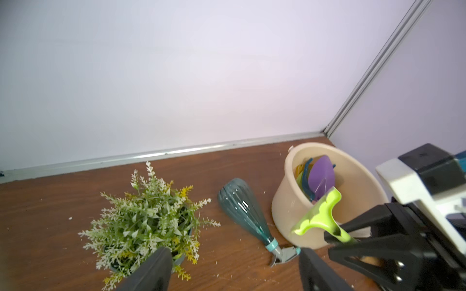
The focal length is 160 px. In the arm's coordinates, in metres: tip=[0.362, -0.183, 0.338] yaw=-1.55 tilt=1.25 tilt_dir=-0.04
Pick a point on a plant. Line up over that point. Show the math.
Plant: pixel (145, 213)
Where the gripper would land: below the image
Gap right in the image ≈ -0.097 m
Gap up in the image ≈ 0.073 m
Image right, in the arm's axes = (cos(yaw), sin(yaw)) = (cos(-1.55), sin(-1.55)) = (0.021, -1.000)
Image up, in the arm's axes = (-sin(yaw), cos(yaw)) = (1.000, 0.021)
Move = gap right * image right + gap up * image up = -0.097 * (0.021, -1.000) + 0.073 * (1.000, 0.021) = (0.071, 0.099) m
New position = tip + move = (0.362, -0.183) + (0.071, 0.099) = (0.433, -0.084) m
Length of the move = sqrt(0.071^2 + 0.099^2) = 0.122 m
Lined up before the move (within 0.02 m)? 0.122 >= 0.02, so no
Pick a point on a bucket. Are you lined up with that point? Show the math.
Bucket: pixel (285, 201)
Where the gripper would land: below the image
Gap right in the image ≈ 0.155 m
Gap up in the image ≈ 0.156 m
Image right, in the arm's axes = (cos(yaw), sin(yaw)) = (cos(-1.55), sin(-1.55)) = (0.021, -1.000)
Image up, in the arm's axes = (-sin(yaw), cos(yaw)) = (1.000, 0.021)
Move = gap right * image right + gap up * image up = 0.155 * (0.021, -1.000) + 0.156 * (1.000, 0.021) = (0.159, -0.152) m
New position = tip + move = (0.362, -0.183) + (0.159, -0.152) = (0.521, -0.335) m
Length of the move = sqrt(0.159^2 + (-0.152)^2) = 0.220 m
Lined up (within 0.02 m)? 0.220 >= 0.02, so no
